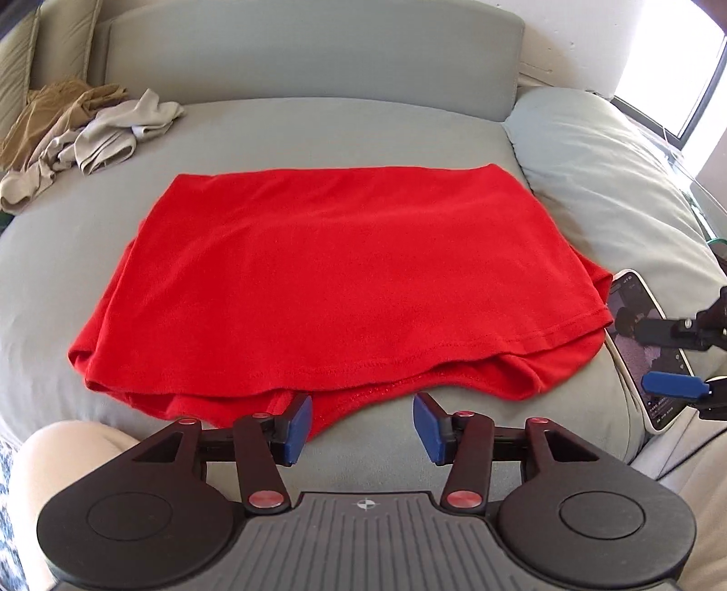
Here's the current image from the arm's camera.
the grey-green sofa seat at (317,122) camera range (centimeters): 43.0
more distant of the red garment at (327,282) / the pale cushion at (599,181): pale cushion
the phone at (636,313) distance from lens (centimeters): 26.5
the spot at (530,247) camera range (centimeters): 29.5
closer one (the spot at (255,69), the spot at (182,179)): spot at (182,179)
